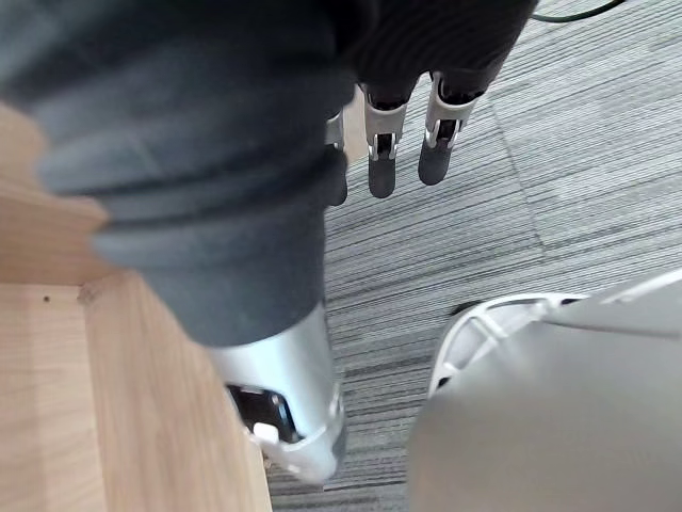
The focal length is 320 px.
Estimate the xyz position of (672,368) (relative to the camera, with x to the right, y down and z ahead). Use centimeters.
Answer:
(9.6, 2.8, 8.8)

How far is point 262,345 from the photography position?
0.060 m

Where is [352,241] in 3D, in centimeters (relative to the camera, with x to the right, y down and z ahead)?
(3.9, -5.2, 62.6)

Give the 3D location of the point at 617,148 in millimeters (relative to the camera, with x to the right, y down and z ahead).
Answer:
(448, -188, 499)

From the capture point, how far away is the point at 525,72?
21.81 inches

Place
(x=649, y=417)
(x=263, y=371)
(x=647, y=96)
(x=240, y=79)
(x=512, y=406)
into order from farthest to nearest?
(x=647, y=96)
(x=512, y=406)
(x=649, y=417)
(x=263, y=371)
(x=240, y=79)

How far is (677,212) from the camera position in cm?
46.8

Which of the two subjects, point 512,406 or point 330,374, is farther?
point 512,406

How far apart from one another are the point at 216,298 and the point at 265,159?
0.97 inches

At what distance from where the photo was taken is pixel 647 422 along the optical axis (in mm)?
90

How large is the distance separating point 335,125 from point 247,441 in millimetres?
617

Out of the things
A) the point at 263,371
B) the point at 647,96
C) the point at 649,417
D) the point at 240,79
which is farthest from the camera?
the point at 647,96

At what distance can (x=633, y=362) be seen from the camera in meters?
0.098

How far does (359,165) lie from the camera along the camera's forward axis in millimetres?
633

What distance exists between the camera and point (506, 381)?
0.436 feet

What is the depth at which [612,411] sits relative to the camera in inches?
3.43

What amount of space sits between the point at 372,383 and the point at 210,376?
1.021 ft

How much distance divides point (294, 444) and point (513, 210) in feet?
1.887

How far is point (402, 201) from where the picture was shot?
0.601 m

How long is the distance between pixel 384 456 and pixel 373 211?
0.443m

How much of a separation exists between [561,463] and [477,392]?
56mm

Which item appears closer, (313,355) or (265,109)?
(265,109)

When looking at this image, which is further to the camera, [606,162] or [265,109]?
[606,162]
